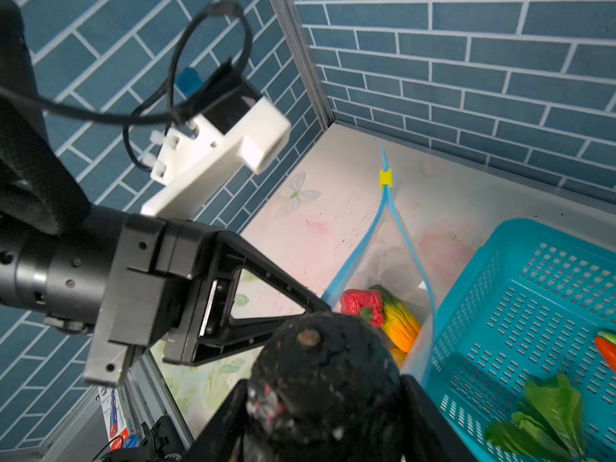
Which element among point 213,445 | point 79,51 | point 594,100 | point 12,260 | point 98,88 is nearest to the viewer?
point 213,445

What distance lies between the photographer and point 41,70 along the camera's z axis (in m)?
0.38

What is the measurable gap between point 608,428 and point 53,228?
543mm

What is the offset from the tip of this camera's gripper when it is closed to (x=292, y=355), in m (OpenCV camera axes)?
(-0.008, -0.022, -0.022)

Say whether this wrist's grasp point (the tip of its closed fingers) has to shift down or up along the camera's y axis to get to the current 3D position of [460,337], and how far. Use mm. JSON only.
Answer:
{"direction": "down", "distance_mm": 93}

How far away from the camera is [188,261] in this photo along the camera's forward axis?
0.389 feet

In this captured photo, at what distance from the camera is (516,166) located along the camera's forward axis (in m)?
0.48

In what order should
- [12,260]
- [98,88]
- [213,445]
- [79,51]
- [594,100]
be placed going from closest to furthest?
[213,445], [12,260], [594,100], [79,51], [98,88]

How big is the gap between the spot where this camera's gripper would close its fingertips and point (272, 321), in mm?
68

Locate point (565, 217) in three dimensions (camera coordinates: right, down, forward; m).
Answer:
(0.424, -0.021, 0.405)

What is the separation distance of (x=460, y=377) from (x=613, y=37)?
16.88 inches

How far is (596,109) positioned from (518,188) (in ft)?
0.48

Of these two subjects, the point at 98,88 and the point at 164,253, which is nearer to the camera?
the point at 164,253

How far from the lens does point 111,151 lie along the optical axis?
18.47 inches

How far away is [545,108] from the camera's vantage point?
378 millimetres

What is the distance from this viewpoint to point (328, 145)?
702 millimetres

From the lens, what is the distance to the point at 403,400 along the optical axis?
75 mm

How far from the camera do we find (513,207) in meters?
0.45

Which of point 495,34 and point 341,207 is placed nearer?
point 495,34

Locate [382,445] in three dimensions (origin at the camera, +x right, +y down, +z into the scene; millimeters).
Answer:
(19, 50, 62)

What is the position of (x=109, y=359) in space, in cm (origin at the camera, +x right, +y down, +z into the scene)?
(-8.3, 5.1, 11.2)

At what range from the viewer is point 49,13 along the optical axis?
14.55 inches

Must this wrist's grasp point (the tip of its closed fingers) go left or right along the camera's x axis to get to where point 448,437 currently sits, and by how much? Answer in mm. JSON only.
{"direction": "right", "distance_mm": 28}

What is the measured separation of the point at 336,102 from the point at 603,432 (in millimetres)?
749

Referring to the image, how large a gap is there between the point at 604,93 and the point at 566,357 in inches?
12.86

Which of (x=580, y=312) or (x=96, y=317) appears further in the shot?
(x=580, y=312)

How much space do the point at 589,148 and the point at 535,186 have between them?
0.294 ft
